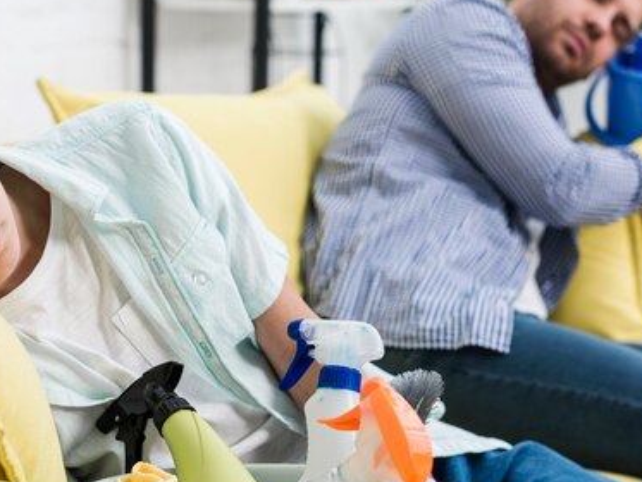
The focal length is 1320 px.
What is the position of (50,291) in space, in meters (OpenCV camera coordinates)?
(-0.26, 0.05, 1.25)

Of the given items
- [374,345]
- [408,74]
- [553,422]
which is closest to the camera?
[374,345]

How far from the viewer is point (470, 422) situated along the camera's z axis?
171 cm

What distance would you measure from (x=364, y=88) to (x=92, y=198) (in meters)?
0.90

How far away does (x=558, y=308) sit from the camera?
2209mm

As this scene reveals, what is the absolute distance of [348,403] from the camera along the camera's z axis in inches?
39.8

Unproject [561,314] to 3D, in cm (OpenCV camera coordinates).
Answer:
(40, 12, 220)

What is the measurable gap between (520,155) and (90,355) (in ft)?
2.97

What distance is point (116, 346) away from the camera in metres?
1.26

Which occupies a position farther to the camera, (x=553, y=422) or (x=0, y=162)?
(x=553, y=422)

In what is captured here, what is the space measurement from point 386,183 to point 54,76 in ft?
3.84

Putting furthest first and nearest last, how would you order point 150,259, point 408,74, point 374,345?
point 408,74 > point 150,259 > point 374,345

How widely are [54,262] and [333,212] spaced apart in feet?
2.27

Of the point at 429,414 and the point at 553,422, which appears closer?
the point at 429,414

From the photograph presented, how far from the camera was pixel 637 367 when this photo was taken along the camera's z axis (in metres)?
1.73

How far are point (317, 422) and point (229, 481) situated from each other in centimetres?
8

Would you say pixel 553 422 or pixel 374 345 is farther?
pixel 553 422

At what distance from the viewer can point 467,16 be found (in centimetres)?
201

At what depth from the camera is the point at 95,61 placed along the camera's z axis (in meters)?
3.01

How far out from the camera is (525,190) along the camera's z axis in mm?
1957

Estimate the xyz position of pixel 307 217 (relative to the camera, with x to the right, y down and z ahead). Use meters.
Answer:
(-0.02, -0.03, 1.97)

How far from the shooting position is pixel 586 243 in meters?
2.25

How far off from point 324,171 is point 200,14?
1.58m
